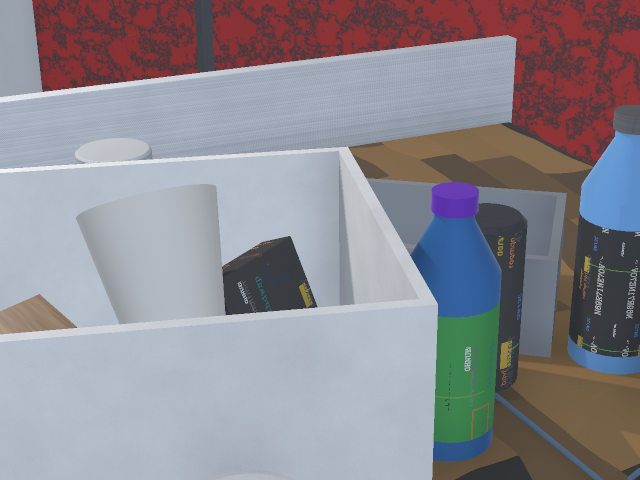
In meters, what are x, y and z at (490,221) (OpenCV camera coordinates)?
(0.119, -0.013, 0.797)

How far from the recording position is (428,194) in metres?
1.007

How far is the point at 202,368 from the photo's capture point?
1.950ft

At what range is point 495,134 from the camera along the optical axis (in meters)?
1.392

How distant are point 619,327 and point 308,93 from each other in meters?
0.580

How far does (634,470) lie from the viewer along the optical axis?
2.466 feet

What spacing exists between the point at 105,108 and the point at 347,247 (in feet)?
1.651

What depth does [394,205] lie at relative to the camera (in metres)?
1.019

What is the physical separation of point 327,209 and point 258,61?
10.850 ft

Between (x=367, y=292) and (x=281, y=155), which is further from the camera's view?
(x=281, y=155)

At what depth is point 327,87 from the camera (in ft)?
4.365

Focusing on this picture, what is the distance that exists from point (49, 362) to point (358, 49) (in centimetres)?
339.7

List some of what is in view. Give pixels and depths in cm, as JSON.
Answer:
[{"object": "bottle", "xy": [461, 321], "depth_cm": 72.0}]

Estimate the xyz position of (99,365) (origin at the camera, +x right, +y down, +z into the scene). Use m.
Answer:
(-0.113, 0.064, 0.584)

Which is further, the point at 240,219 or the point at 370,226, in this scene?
the point at 240,219

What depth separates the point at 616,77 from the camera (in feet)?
11.565

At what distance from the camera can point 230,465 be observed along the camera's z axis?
2.037ft
